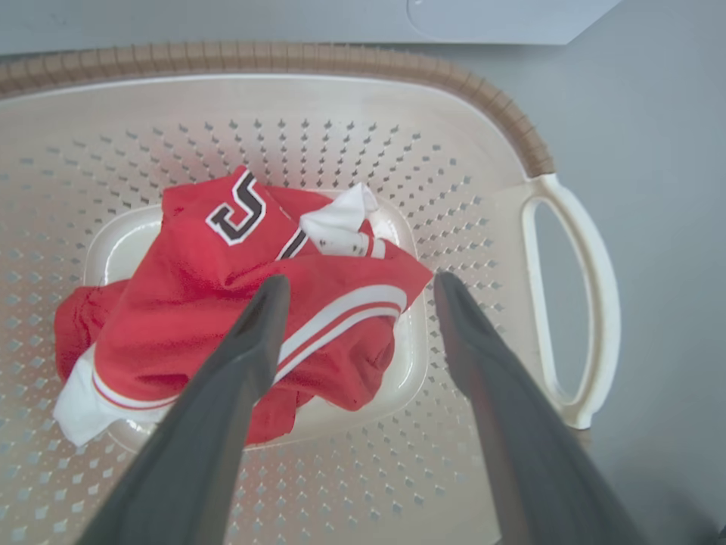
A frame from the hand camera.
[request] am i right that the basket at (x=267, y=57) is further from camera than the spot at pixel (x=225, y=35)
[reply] No.
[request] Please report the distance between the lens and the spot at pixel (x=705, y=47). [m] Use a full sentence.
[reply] The estimated depth of the spot at pixel (x=705, y=47) from the camera is 0.365 metres.
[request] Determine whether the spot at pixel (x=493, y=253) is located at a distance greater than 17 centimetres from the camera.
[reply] Yes.
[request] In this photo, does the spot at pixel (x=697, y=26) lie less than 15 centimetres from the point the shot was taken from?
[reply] No.
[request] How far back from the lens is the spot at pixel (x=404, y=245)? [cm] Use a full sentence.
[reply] The z-distance from the camera to the spot at pixel (x=404, y=245) is 30.8 centimetres.
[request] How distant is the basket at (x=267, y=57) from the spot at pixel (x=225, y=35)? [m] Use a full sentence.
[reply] The distance of the spot at pixel (x=225, y=35) from the basket at (x=267, y=57) is about 0.145 metres.
